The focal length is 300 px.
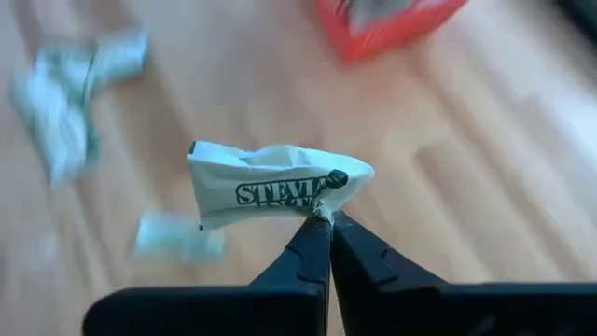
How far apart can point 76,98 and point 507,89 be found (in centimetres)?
33.6

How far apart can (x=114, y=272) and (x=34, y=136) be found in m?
0.12

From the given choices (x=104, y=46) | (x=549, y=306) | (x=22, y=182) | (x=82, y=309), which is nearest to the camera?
(x=549, y=306)

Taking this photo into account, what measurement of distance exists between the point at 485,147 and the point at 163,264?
0.24 meters

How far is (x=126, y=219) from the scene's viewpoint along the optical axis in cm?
20.8

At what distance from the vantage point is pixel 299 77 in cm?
24.0

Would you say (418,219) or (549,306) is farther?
(418,219)

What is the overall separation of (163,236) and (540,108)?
29.5 cm

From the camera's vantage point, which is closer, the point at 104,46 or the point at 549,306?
the point at 549,306

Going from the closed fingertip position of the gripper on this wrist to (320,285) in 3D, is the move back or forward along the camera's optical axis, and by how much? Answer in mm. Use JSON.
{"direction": "back", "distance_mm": 52}

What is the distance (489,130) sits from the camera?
227mm

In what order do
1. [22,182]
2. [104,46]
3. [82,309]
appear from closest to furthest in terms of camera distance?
[82,309], [22,182], [104,46]

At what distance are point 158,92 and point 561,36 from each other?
1.098 feet

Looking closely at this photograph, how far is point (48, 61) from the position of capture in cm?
24.1

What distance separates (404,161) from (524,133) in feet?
0.32

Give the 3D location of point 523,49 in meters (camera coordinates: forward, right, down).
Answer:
(0.248, 0.183, -0.099)

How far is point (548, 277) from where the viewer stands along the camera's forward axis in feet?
0.65

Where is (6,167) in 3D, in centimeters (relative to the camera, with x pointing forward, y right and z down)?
(21.8, -21.6, -0.1)

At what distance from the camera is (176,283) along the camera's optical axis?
0.643 ft

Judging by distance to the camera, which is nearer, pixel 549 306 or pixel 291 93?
pixel 549 306

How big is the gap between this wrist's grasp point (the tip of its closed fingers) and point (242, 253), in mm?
112

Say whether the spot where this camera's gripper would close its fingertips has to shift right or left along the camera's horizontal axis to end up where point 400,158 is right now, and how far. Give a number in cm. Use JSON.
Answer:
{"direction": "right", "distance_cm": 6.1}

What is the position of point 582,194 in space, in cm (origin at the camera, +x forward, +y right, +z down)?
(21.3, 19.9, 1.8)

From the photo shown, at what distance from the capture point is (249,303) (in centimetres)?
3.5

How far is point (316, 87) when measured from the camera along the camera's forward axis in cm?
23.8

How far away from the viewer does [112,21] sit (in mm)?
256

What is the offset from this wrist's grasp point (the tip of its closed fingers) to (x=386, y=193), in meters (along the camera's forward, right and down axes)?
(0.104, 0.049, -0.001)
